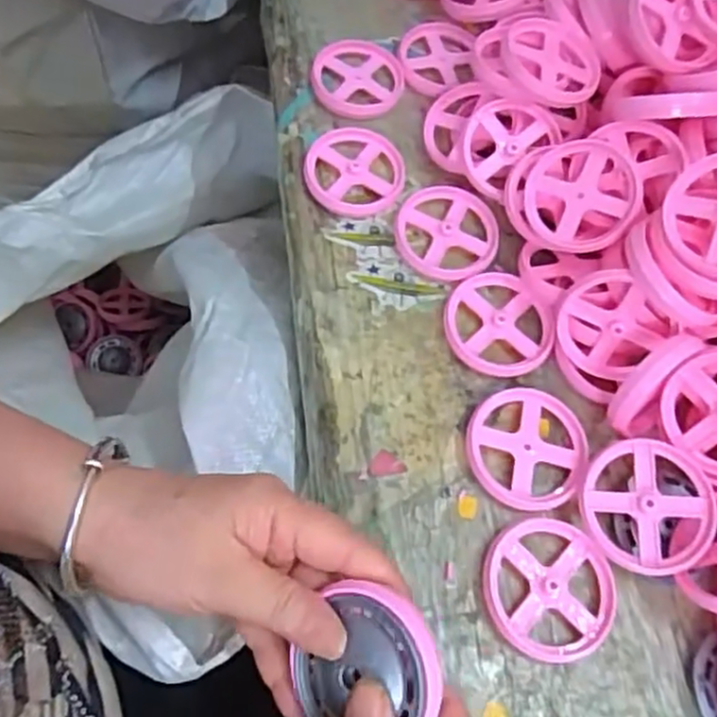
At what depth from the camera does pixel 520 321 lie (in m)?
0.427

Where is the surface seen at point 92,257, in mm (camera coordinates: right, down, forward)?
(-213, -81, 553)

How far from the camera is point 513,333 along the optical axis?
0.417 meters

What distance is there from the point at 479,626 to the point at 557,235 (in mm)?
220

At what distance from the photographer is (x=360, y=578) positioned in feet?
0.961

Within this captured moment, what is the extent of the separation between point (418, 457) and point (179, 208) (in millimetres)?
343

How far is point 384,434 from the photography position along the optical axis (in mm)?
394

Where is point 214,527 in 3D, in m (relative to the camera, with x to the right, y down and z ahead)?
(-0.056, 0.065, 0.281)

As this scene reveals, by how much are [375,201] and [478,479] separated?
181 millimetres

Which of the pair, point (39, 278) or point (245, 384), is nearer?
point (245, 384)

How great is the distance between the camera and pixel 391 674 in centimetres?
28.0

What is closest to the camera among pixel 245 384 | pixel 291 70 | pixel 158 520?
pixel 158 520

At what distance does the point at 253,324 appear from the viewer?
42.9 cm

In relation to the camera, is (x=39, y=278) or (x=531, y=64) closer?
(x=531, y=64)

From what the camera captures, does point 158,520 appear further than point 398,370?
No

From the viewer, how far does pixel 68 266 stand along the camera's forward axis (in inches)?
21.71

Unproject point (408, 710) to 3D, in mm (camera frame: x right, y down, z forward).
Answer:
(19, 130, 275)

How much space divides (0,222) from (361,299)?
11.33 inches

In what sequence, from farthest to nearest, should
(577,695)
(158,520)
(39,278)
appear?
1. (39,278)
2. (577,695)
3. (158,520)

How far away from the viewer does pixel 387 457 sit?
38.7cm

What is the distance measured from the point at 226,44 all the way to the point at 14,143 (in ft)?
0.788

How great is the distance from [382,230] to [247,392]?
134 millimetres

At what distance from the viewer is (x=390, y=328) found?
0.419 metres
